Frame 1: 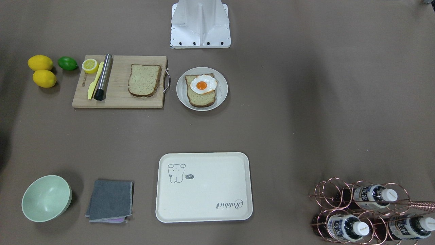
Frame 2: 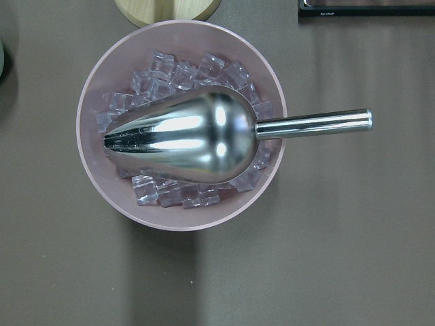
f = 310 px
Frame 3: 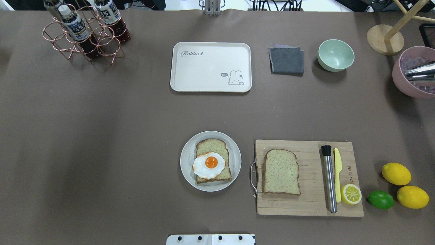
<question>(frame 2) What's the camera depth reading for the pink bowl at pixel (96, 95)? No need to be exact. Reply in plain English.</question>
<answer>Approximately 31 cm.</answer>
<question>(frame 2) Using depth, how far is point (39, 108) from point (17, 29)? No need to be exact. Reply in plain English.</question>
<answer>Straight line: 11 cm.</answer>
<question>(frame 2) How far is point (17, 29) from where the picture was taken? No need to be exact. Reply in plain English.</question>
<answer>Maybe 41 cm.</answer>
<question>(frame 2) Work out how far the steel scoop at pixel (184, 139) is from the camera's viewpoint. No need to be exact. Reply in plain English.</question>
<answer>Maybe 28 cm.</answer>
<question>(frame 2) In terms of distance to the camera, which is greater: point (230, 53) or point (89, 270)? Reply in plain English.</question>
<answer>point (89, 270)</answer>
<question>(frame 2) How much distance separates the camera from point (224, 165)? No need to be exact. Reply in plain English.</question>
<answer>About 28 cm.</answer>
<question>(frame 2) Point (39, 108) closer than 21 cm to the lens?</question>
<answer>nope</answer>
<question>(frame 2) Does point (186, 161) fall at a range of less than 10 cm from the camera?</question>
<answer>nope</answer>
